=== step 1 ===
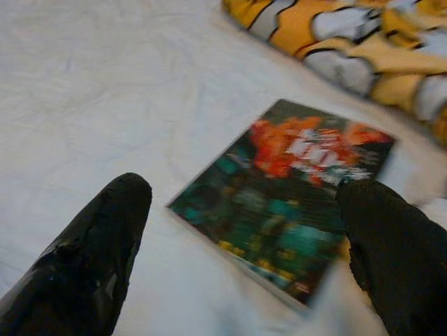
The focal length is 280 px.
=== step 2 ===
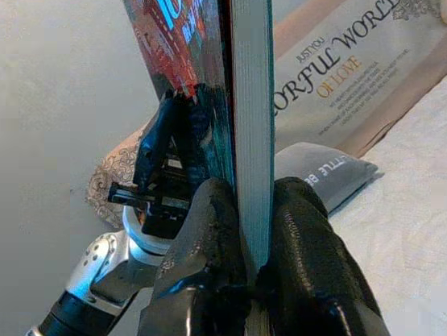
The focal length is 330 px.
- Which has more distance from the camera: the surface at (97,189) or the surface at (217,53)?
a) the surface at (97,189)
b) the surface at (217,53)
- a)
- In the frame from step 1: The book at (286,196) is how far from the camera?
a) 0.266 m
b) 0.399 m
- a)
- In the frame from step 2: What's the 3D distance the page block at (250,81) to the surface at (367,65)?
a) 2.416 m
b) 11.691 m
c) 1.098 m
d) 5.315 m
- c)
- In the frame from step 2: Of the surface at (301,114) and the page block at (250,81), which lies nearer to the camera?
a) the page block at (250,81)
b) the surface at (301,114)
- a)
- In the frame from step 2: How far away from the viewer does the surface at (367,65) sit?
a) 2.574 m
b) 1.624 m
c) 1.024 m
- c)
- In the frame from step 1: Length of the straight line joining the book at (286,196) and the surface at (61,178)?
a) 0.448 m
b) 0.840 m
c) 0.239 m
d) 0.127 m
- c)
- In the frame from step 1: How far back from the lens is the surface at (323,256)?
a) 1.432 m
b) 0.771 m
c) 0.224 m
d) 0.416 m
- c)
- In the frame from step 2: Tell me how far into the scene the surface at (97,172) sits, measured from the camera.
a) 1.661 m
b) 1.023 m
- b)
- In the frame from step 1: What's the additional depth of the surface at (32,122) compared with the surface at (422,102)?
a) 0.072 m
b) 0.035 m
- a)
